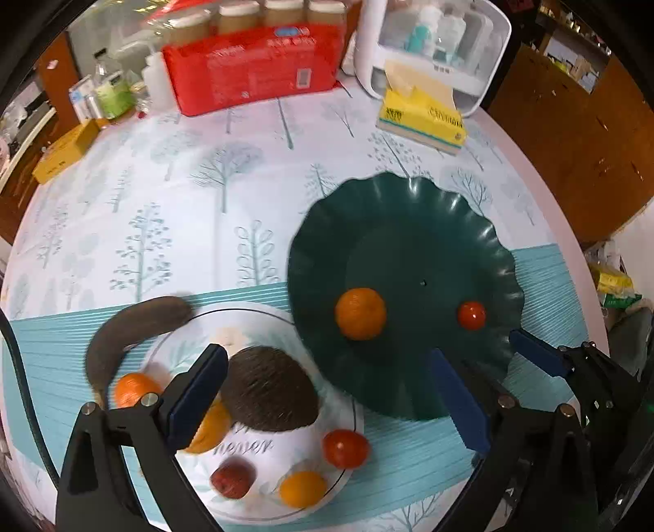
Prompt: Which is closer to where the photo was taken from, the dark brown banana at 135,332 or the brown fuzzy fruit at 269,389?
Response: The brown fuzzy fruit

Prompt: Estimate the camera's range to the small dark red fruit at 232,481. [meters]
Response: 0.128 m

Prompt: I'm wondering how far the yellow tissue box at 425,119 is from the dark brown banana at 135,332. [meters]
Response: 0.424 m

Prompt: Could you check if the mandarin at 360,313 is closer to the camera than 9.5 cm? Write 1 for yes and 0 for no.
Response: 0

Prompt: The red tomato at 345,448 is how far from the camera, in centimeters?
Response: 14.6 cm

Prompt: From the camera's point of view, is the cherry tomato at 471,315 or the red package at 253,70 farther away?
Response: The red package

